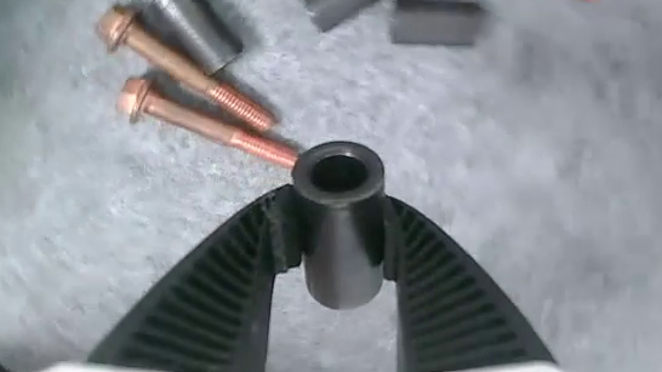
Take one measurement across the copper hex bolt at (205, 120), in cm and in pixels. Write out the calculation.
Physical size ≈ 6.8 cm
Endpoints: (119, 94), (281, 143)
Size in pixels = √((281 − 119)² + (143 − 94)²) = 169 px
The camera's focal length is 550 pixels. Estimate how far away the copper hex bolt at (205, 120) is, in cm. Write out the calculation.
Distance from the camera = focal length × physical size / size in pixels = 550 × 6.8 / 169 = 22.1 cm
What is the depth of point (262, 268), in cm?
10.6
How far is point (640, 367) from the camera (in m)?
0.287
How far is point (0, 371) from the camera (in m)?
0.269
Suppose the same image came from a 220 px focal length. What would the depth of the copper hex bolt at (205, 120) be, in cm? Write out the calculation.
Distance from the camera = focal length × physical size / size in pixels = 220 × 6.8 / 169 = 8.9 cm
